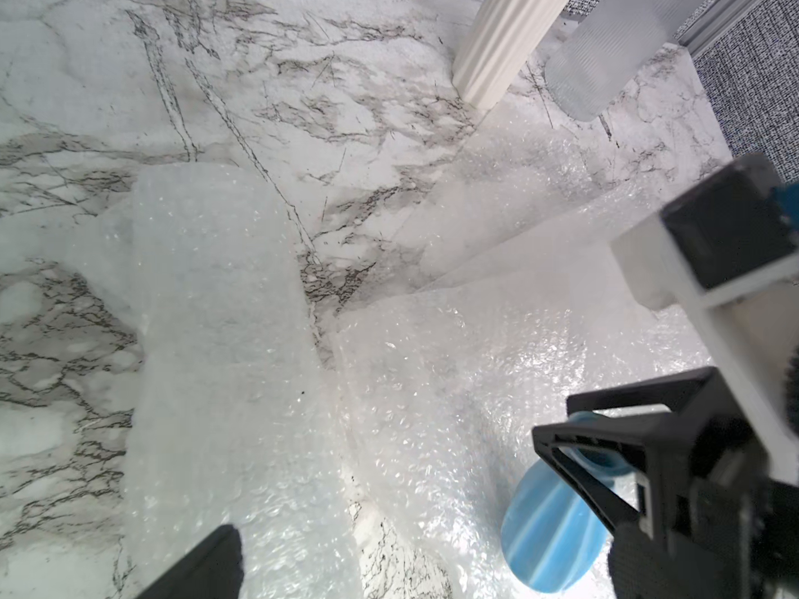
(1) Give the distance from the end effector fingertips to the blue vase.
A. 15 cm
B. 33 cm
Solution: A
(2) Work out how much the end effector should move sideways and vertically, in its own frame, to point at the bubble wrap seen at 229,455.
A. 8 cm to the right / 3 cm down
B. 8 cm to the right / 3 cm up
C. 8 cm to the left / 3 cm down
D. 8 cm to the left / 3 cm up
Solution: C
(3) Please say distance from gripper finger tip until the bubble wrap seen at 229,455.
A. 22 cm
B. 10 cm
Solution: B
